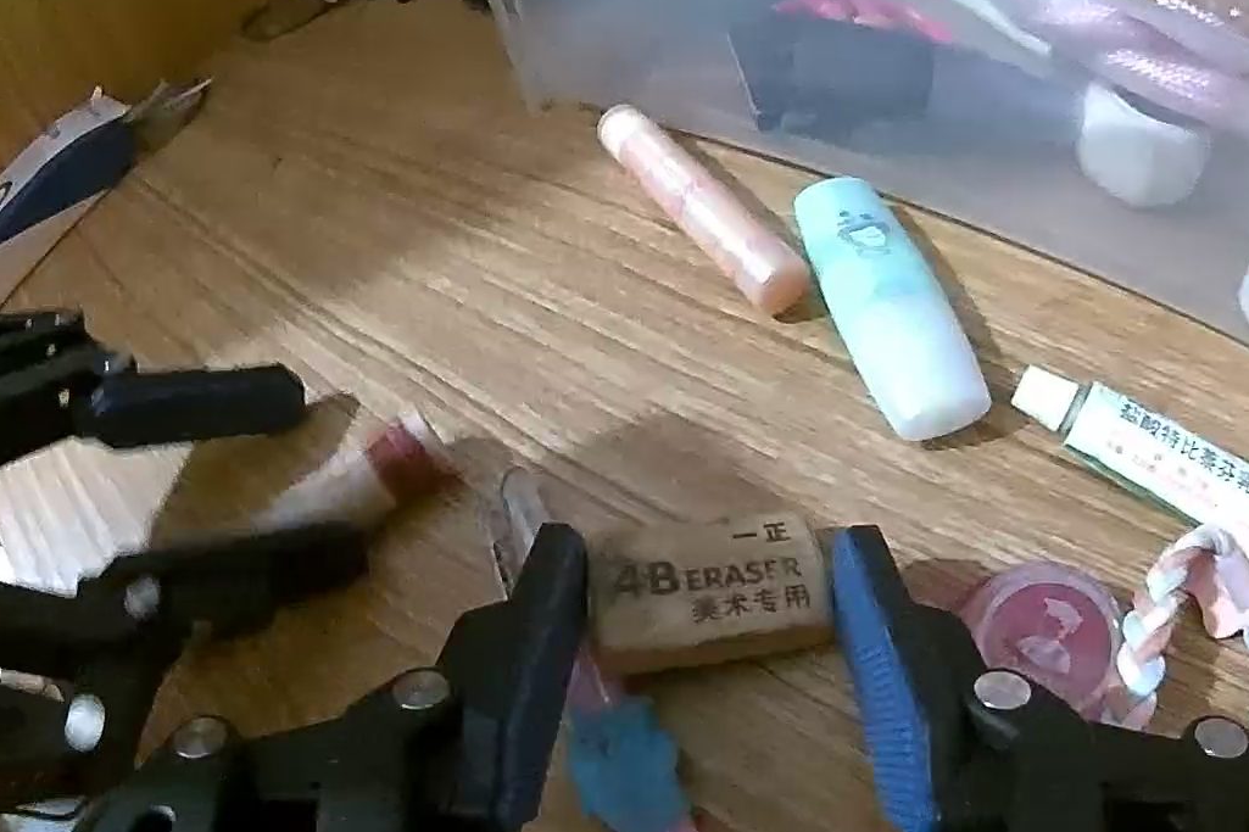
Of the blue charm and the pink tube located at (695, 207), the camera is farther from the pink tube.
The mint tube located at (890, 311) and the pink round tin differ in depth, and the closer of them is the pink round tin.
distance from the ointment tube located at (1194, 493) to the mint tube located at (890, 311) is roughly 72 millimetres
Side to side, the width of the mint tube located at (890, 311) is about 25 millimetres.
